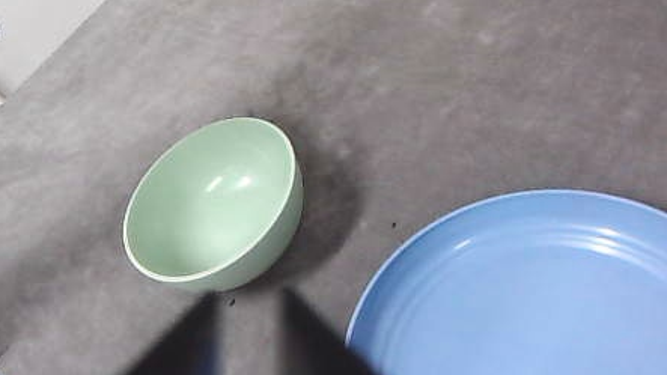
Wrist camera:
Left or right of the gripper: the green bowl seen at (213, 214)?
Left.
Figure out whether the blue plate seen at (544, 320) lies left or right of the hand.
Right.
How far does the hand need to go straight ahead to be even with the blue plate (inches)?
7.5 in.
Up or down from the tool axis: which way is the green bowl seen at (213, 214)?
Down.
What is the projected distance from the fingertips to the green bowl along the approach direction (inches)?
14.2 in.
